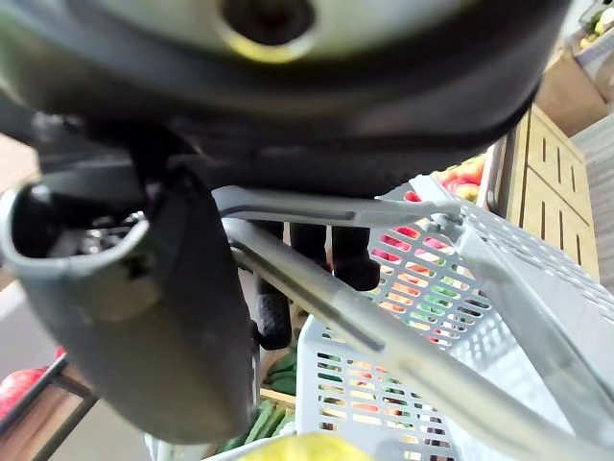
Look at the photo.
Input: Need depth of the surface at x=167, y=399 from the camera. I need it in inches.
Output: 2.5
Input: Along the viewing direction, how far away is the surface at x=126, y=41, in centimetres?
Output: 4.2
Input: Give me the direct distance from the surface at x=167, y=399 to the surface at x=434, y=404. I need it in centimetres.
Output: 7.0
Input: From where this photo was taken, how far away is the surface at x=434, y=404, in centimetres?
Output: 8.3
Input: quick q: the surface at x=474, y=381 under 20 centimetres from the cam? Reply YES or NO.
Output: YES
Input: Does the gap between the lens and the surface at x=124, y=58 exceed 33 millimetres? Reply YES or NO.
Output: YES
